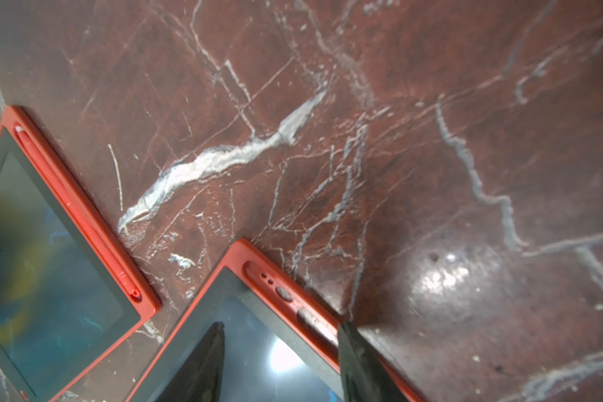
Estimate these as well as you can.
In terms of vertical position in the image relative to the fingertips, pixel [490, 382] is further down.
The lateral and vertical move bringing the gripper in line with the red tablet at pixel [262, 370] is 0.4 in left and 1.4 in down.
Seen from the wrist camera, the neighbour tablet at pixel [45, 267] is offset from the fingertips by 6.4 in left.
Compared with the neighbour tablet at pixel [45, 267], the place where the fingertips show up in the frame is lower.
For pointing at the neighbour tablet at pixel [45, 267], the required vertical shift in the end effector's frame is down.
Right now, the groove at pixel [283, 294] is 0.6 in from the gripper tips.
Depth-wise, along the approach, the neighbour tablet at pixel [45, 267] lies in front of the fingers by 2.4 in.
